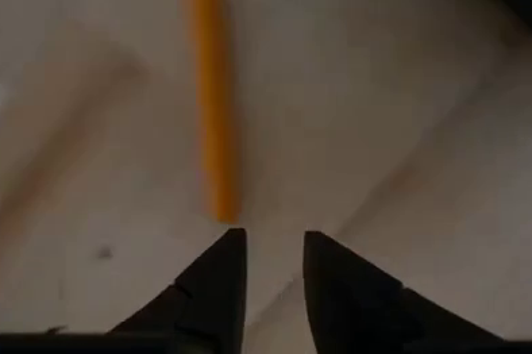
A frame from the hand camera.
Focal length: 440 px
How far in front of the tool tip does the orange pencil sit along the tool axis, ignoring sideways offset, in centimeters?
1.7 cm
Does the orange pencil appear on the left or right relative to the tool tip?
Left
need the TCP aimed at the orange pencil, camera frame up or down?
Up
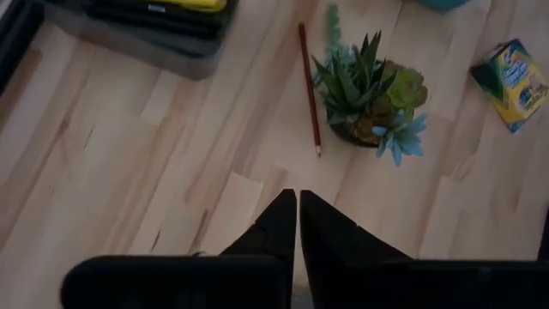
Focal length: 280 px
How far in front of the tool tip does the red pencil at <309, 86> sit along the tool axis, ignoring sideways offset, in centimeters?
26.8 cm
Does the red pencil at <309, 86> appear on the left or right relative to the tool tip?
Right
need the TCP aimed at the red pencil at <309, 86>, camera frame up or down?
Up
